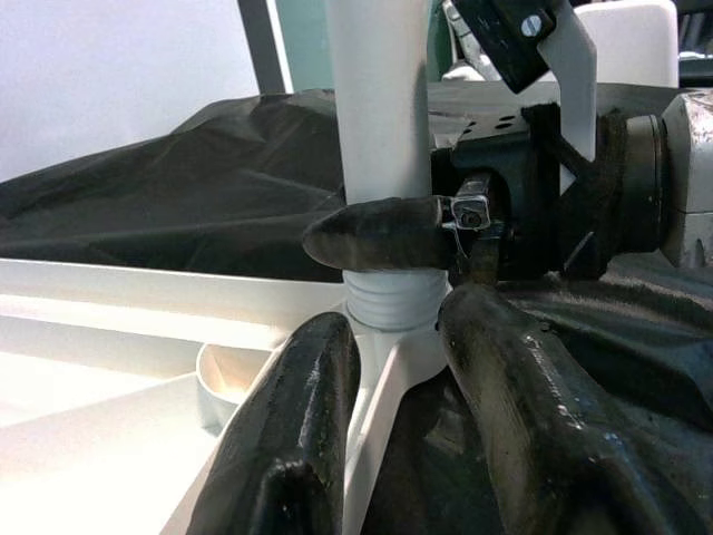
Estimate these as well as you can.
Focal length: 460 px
(1) dist the leg seen at (380, 124) to pixel (420, 243)? Report lengths in m. Number only.
Solution: 0.046
(2) What's the z-distance of the leg seen at (380, 124) from the camera? Report lengths in m. Number only.
Solution: 0.163
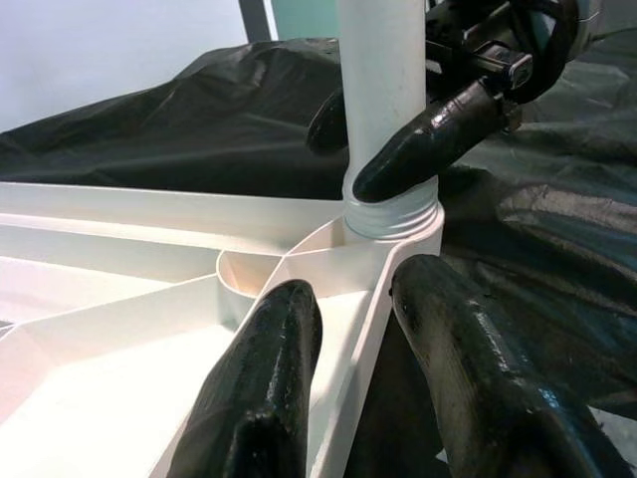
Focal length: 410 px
(3) dist pixel (607, 387) to the threaded collar seen at (393, 213)? Report lengths in m. Number only.
Solution: 0.108
(4) What's the z-distance of pixel (607, 387) from the camera? Report lengths in m. Number only.
Solution: 0.155
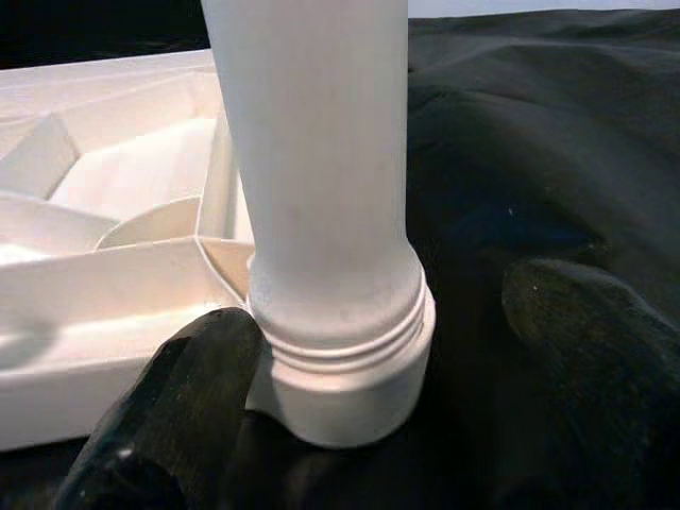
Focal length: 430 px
(5) dist pixel (23, 464) to the corner socket seen at (341, 373)? Report lengths in m. Number only.
Solution: 0.085
(6) What's the z-distance of the corner socket seen at (341, 373) from the camera? Report lengths in m. Number only.
Solution: 0.097
